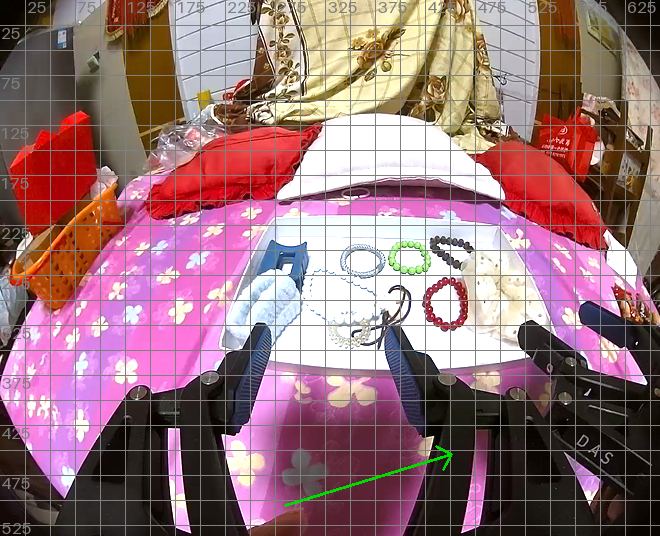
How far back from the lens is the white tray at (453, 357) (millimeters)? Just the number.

216

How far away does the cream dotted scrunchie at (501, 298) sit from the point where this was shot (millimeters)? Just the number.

221

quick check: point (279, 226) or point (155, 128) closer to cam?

point (279, 226)

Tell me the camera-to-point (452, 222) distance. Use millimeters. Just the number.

322

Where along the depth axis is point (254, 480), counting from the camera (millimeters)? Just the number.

147

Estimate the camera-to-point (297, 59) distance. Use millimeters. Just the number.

737

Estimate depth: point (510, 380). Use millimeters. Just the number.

186

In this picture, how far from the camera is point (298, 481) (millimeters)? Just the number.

148

